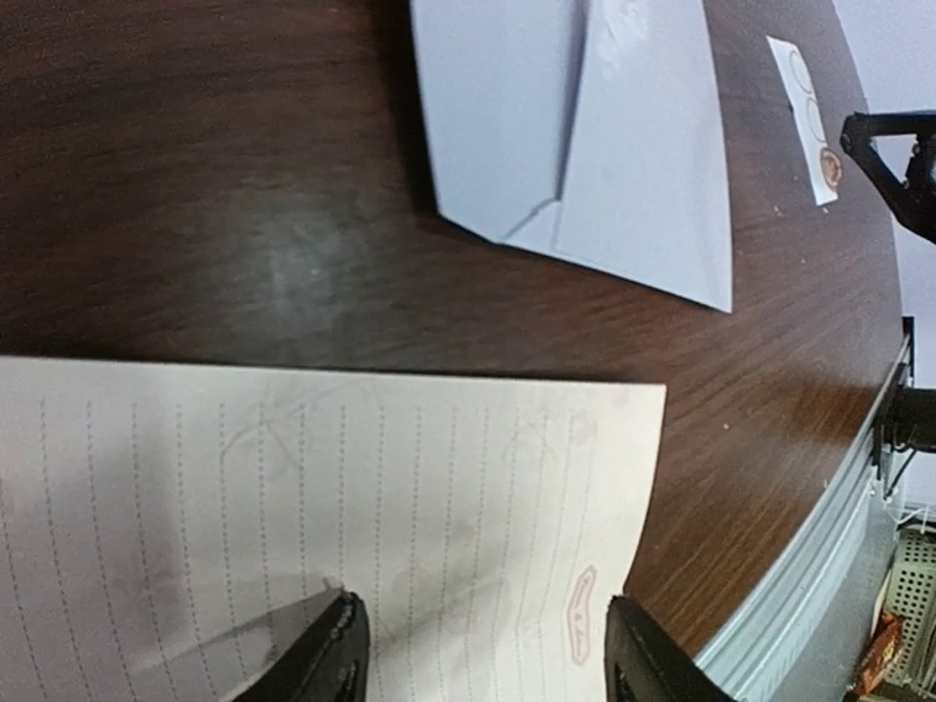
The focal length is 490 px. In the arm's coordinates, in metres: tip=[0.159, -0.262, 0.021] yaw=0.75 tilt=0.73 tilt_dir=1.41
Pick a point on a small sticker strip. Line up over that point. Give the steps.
Small sticker strip: at (805, 100)
Going straight down, the gripper lands at: (448, 594)
Gap right in the image ≈ 0.275 m
Gap up in the image ≈ 0.235 m
Image right, in the arm's axes = (cos(yaw), sin(yaw)) = (cos(0.75), sin(0.75)) = (0.732, 0.682)
Image up, in the arm's axes = (-sin(yaw), cos(yaw)) = (-0.682, 0.732)
Move = gap right · image right + gap up · image up = 0.275 · (0.732, 0.682) + 0.235 · (-0.682, 0.732) = (0.041, 0.360) m
New position = tip + move = (0.159, -0.262) + (0.041, 0.360) = (0.200, 0.098) m
Distance to move = √(0.041² + 0.360²) = 0.362 m
Already lined up (within 0.02 m)? 0.362 ≥ 0.02, so no
